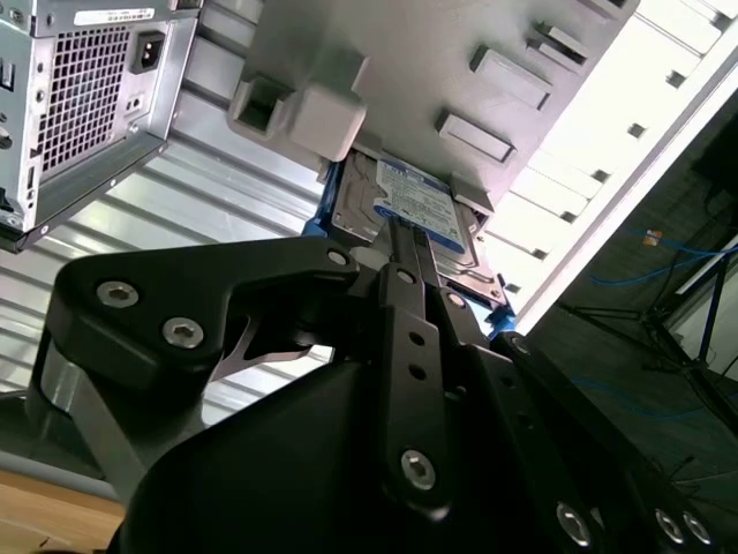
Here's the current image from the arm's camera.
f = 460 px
Give me the difference in range between the surface at (x=716, y=199) and the case @ (x=82, y=104), the first being farther. I need it in mm. Roughly is fine. Just the number.
973
Compute the depth of the holder plate @ (x=403, y=57) in camera coordinates. I need it in mm. Roughly is fine. Just the number.
311
Find the depth of the surface at (x=611, y=124). I need it in mm. Roughly is fine. Just the number.
337
Measure how far the case @ (x=82, y=104) and the surface at (x=476, y=154) are from each other. I need it in mm. Roughly is fine. Just the number.
252
Let me know the depth of the surface at (x=716, y=262). I need it in mm. Roughly is fine. Just the number.
1057
